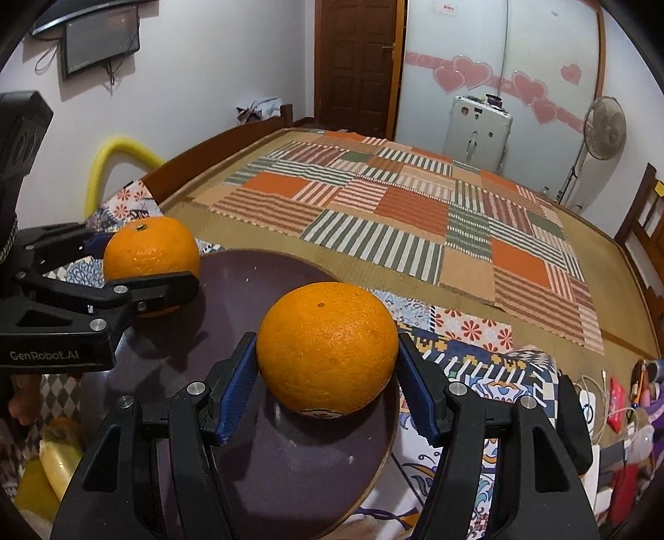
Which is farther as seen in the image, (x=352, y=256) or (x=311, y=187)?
(x=311, y=187)

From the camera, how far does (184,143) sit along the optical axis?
120.8 cm

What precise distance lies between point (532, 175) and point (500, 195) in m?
1.156

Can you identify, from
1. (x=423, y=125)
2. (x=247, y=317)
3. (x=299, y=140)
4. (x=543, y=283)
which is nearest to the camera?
(x=247, y=317)

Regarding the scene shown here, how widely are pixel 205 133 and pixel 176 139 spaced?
243 mm

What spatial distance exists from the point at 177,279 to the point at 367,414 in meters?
0.117

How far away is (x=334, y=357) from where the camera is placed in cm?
8.8

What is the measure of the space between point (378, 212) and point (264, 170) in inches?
15.84

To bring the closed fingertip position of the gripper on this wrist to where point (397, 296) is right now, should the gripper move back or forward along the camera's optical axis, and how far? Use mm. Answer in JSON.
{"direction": "forward", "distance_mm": 296}

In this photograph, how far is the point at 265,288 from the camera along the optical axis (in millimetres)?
172

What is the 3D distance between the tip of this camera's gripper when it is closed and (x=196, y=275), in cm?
8.7

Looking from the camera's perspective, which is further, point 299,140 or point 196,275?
point 299,140

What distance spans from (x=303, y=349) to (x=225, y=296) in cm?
10.1

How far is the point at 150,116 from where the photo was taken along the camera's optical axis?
2.983 ft

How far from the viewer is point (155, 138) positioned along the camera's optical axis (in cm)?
100.4

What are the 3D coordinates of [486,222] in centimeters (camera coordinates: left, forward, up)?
(-45.1, 60.1, 14.9)

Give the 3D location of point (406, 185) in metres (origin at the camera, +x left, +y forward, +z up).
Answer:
(-0.245, 0.707, 0.271)

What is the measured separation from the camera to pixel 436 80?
1256 mm

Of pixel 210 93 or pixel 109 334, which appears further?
pixel 210 93

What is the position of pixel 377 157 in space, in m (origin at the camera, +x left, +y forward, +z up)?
(-0.192, 0.853, 0.432)

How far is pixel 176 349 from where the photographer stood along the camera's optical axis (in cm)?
14.3

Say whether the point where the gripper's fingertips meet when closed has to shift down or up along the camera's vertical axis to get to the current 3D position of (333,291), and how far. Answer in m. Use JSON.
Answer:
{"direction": "up", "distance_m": 0.030}

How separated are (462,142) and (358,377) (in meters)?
1.594

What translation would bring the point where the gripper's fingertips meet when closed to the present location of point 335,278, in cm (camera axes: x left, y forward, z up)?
(-0.6, 3.7, 3.5)

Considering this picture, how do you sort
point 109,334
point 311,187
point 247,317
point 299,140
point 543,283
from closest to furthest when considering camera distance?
1. point 109,334
2. point 247,317
3. point 543,283
4. point 311,187
5. point 299,140

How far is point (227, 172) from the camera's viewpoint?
2.538 feet

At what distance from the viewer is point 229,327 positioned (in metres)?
0.157
